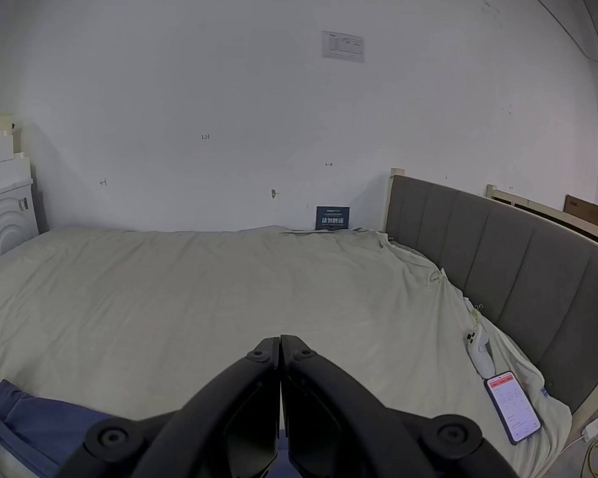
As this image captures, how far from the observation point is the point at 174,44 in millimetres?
829

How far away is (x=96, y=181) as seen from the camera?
1007 mm

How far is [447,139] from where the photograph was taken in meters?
1.164

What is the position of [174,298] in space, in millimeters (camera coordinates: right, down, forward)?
(-328, 161, 566)

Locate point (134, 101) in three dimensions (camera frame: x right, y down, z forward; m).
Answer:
(-0.839, -0.713, 0.904)

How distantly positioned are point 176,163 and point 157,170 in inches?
4.45

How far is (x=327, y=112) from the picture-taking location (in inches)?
41.70

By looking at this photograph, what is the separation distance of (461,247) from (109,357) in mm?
937

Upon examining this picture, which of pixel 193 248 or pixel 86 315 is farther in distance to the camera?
pixel 193 248

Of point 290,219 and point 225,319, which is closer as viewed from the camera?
point 225,319

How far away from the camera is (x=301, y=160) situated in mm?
1129

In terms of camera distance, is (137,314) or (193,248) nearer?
(137,314)

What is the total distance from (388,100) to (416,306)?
1.039 m

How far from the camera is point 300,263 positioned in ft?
2.634

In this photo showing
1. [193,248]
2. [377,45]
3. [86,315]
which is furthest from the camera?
[377,45]

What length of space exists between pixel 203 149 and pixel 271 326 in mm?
924

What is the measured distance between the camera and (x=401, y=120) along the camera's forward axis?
1.105 meters

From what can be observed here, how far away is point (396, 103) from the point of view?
1073 millimetres

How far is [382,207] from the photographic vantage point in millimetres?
1259

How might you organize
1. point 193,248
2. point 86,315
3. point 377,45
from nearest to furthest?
point 86,315 → point 193,248 → point 377,45

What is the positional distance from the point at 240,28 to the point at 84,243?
1.287 metres

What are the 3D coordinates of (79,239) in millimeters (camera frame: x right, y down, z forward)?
(-1092, 6, 858)

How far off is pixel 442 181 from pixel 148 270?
154.1 centimetres
